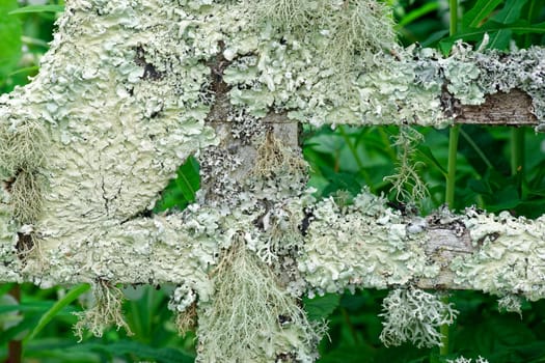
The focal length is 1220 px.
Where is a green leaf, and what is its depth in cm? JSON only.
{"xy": [57, 309], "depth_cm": 133.7}
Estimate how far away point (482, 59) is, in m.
1.137
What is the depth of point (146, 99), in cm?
116.2
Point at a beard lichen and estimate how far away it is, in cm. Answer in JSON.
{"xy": [414, 317], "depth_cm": 114.8}
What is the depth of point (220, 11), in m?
1.162
